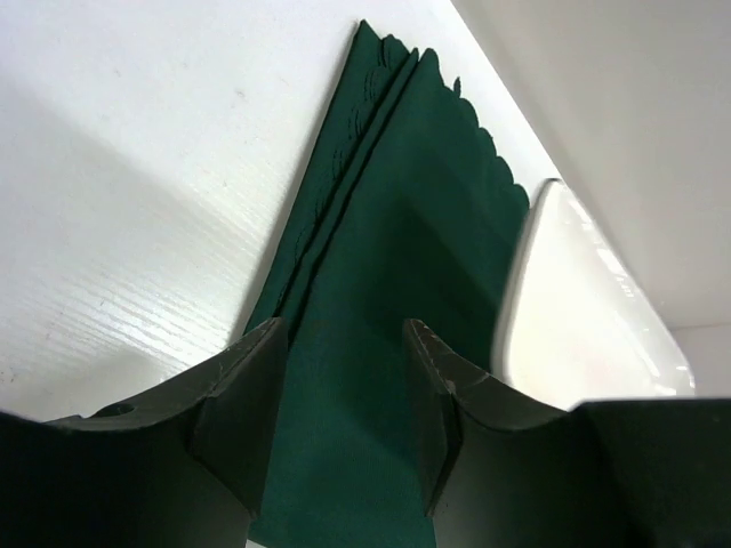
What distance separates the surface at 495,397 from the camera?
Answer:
around 8cm
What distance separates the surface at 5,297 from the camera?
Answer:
around 15cm
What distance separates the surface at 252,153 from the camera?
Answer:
around 24cm
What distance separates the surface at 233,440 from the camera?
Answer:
around 9cm
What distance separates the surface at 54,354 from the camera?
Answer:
around 16cm
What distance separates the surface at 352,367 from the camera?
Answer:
around 25cm
